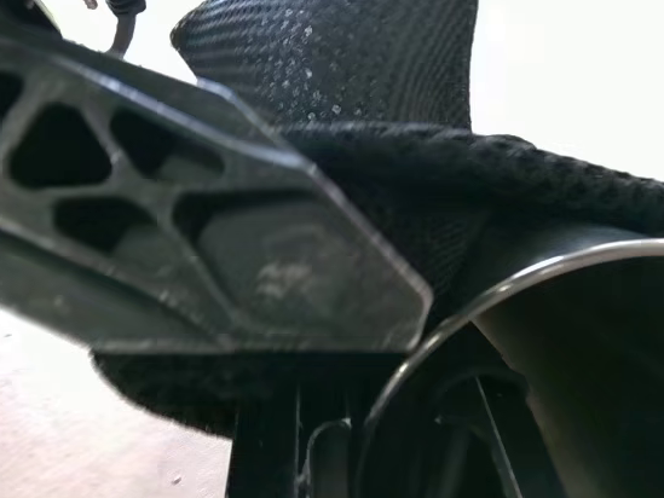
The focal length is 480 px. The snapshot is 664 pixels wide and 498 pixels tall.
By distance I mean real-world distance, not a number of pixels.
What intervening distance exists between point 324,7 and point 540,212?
0.044 metres

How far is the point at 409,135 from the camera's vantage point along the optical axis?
61mm

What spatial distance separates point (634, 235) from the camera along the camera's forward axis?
0.065 meters

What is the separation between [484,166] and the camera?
0.204ft

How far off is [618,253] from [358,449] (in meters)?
0.041

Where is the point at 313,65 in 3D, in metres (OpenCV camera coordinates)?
(-0.003, -0.028, 0.072)

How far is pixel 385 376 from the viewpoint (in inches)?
2.44

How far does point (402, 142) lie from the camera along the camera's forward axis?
6.1 cm

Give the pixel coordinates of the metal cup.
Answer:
(554, 383)

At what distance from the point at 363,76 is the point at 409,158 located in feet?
0.062

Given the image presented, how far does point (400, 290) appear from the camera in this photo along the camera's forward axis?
56 millimetres

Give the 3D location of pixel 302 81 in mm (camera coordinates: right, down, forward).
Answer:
(-4, -25, 72)

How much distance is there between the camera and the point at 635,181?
0.067 m

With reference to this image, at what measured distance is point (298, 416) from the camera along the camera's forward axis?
0.061m
